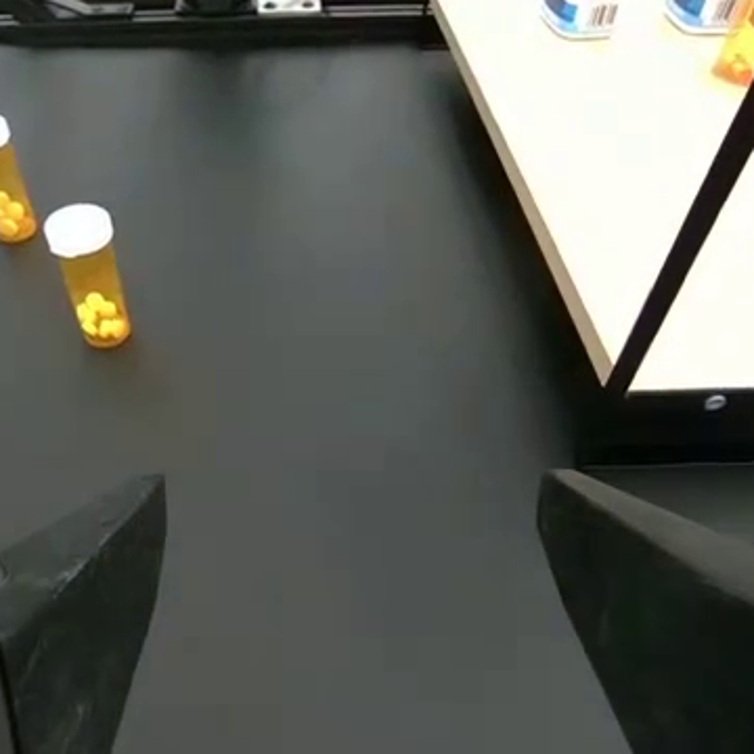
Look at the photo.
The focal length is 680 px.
Measured from the camera, the white cap at (80, 231) is 0.28 m away.
Measured across, the white cap at (80, 231) comes to 0.03 m.
